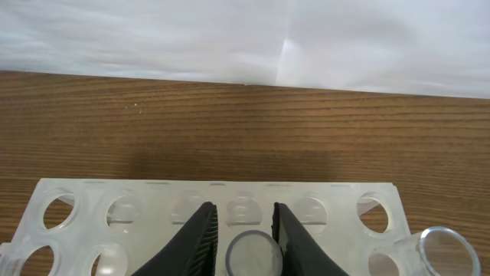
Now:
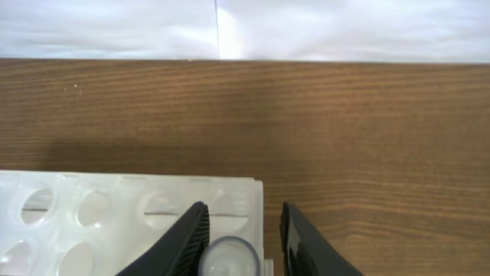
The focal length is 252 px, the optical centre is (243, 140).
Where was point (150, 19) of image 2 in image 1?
[217, 46]
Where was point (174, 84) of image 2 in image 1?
[231, 108]
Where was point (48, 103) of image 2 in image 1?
[110, 120]
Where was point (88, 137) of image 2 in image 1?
[149, 157]
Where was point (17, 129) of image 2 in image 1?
[81, 145]
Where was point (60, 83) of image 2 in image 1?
[121, 102]
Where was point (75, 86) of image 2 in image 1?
[135, 105]
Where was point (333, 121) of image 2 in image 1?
[392, 153]
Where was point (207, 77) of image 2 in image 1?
[263, 102]
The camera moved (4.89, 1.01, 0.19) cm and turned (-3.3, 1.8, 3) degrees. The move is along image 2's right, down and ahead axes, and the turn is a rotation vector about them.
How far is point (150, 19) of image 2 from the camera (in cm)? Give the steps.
Match in image 1: (217, 46)
Lens distortion: small
With the camera's turn undone = (217, 46) rotated by (3.3, -1.8, -3) degrees = (203, 30)
Parallax in x = 203 - 150 = 53 px
Pixels from centre = 203 - 243 = -40 px
Depth = (focal length * move right - pixels from centre * move ahead) / parallax = (252 * 4.89 - (-40) * 0.19) / 53 = (1232.28 - (-7.6)) / 53 = 1239.88 / 53 = 23.4 cm
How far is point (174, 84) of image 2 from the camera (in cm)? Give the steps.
Match in image 1: (231, 108)
Lens distortion: small
With the camera's turn undone = (231, 108) rotated by (3.3, -1.8, -3) degrees = (221, 94)
Parallax in x = 221 - 174 = 47 px
Pixels from centre = 221 - 243 = -22 px
Depth = (focal length * move right - pixels from centre * move ahead) / parallax = (252 * 4.89 - (-22) * 0.19) / 47 = (1232.28 - (-4.18)) / 47 = 1236.46 / 47 = 26.3 cm
